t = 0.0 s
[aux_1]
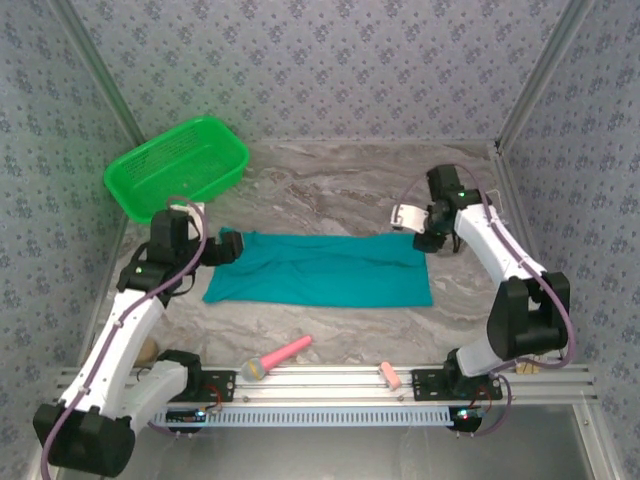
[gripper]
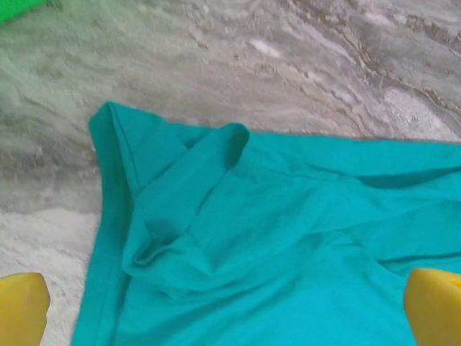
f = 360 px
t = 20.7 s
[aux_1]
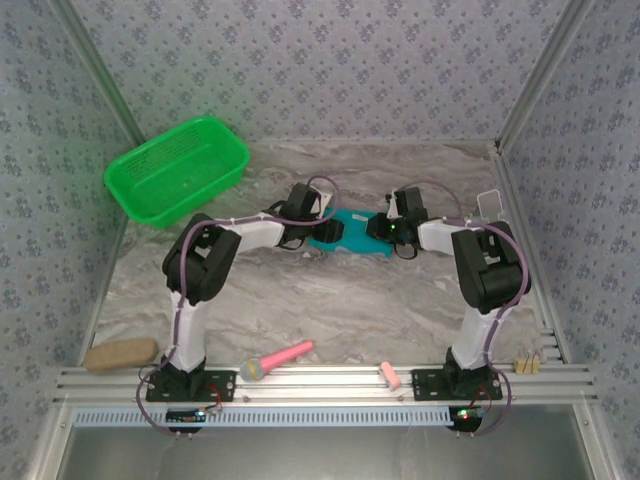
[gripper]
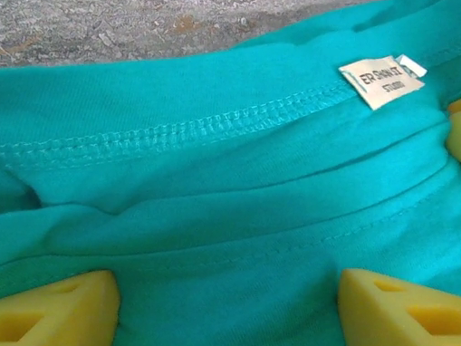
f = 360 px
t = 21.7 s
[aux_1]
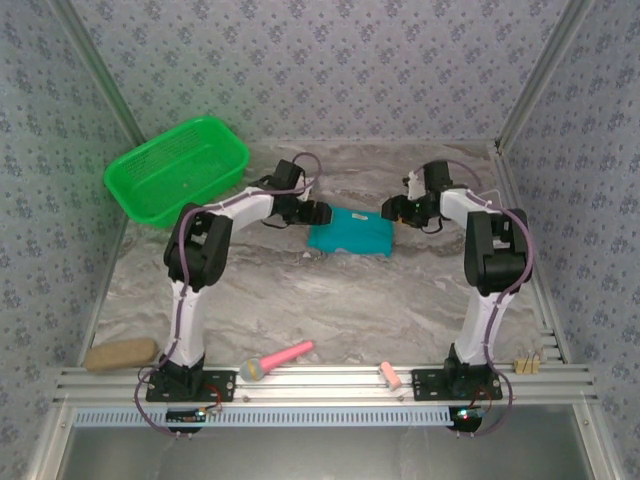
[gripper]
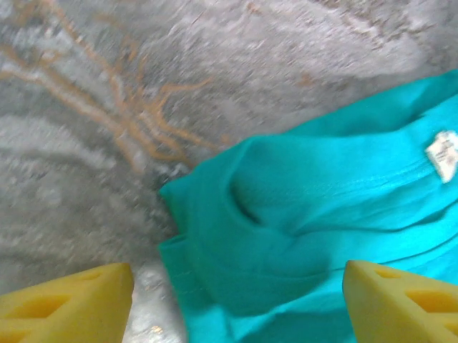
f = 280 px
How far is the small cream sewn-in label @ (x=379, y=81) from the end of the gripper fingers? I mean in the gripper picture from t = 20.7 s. about 78 millimeters
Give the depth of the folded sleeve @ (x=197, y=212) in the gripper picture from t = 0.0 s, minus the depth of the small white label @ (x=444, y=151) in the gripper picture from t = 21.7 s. 138 millimeters
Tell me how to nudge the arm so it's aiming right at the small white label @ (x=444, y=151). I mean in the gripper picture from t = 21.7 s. right by 93 millimeters and up by 26 millimeters
